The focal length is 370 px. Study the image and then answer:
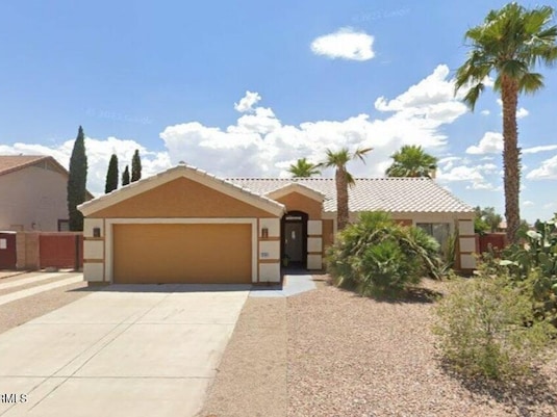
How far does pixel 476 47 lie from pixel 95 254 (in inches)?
642

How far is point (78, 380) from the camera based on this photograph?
217 inches

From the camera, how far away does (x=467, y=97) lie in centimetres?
1539

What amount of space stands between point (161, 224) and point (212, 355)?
26.9ft

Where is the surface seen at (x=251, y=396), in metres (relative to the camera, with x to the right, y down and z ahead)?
(-0.35, 2.47, 4.90)

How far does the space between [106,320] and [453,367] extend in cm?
735

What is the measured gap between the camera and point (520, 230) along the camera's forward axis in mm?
8537

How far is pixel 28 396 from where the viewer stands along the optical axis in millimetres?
5030

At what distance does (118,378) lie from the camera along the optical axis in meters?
5.59

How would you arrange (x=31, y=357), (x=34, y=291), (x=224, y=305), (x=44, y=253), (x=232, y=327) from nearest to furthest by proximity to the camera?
(x=31, y=357), (x=232, y=327), (x=224, y=305), (x=34, y=291), (x=44, y=253)

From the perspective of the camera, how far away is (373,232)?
40.7 feet

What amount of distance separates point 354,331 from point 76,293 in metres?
9.06

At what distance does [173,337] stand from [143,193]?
7.44 metres

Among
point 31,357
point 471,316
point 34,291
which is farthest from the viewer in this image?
point 34,291

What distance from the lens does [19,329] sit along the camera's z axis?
814 centimetres

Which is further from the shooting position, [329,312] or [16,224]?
[16,224]

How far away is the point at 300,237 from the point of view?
21.0 metres

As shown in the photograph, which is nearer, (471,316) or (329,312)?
(471,316)

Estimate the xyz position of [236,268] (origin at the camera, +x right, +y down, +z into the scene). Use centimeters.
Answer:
(-152, 223, 1375)

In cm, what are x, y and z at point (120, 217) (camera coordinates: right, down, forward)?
(-571, 34, 1367)

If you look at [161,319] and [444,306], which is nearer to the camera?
[444,306]

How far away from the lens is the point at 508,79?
44.3 ft

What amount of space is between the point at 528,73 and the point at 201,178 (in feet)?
41.4
